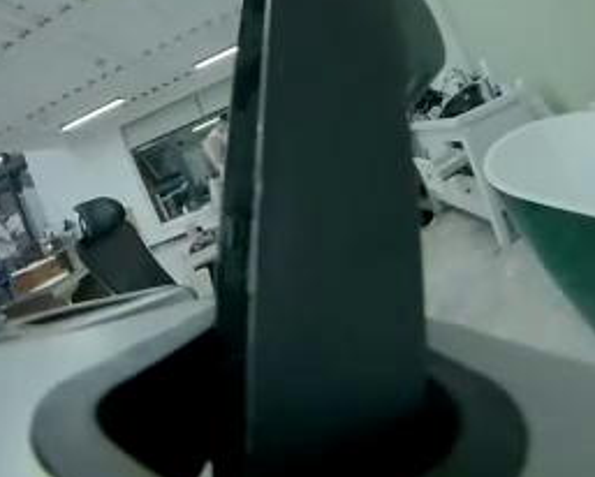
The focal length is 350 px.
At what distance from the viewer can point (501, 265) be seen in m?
1.752

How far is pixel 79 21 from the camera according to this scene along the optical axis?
2284 mm

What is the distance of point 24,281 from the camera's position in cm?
434.1

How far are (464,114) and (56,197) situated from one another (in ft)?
21.830

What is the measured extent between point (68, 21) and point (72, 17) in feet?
0.201

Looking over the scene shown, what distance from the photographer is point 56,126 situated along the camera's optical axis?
4.618m

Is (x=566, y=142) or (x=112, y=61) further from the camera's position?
(x=112, y=61)

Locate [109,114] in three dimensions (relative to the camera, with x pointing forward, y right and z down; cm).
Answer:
(522.3, -322.8, -194.8)

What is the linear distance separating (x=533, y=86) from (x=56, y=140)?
262.55 inches

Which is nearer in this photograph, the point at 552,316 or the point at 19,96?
the point at 552,316

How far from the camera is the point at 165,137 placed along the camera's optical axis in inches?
219.00

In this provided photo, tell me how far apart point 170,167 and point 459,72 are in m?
4.959

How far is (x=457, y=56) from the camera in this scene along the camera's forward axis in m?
2.212

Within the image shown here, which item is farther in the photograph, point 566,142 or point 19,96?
point 19,96

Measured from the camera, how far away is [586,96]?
54.46 inches

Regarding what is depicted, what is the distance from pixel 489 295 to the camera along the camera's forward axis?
1605 mm

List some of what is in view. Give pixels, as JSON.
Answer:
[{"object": "floor nozzle", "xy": [318, 223]}]

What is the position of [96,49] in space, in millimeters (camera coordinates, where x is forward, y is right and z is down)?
(3233, -2359, -2027)
